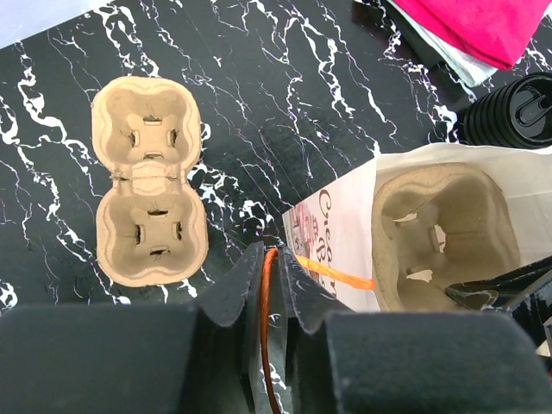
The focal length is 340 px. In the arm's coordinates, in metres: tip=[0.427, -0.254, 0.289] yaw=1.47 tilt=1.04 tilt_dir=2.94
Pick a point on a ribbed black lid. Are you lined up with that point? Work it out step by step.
Ribbed black lid: at (517, 108)
Going straight down, the gripper lands at: (237, 261)
Error right in the image ~ 0.340 m
Error up in the image ~ 0.193 m
Image right, in the arm's axes = (cos(yaw), sin(yaw)) = (cos(1.47), sin(1.47)) = (0.101, 0.995)
Image up, in the arm's axes = (-sin(yaw), cos(yaw)) = (-0.995, 0.101)
Move = error right * image right + error up * image up = 0.340 * (0.101, 0.995) + 0.193 * (-0.995, 0.101) = (-0.158, 0.358) m
Target = tip + move = (0.427, -0.254) + (-0.158, 0.358) = (0.269, 0.104) m
Length of the move = sqrt((-0.158)**2 + 0.358**2) = 0.391 m
Lined up (within 0.02 m)? 0.391 >= 0.02, so no
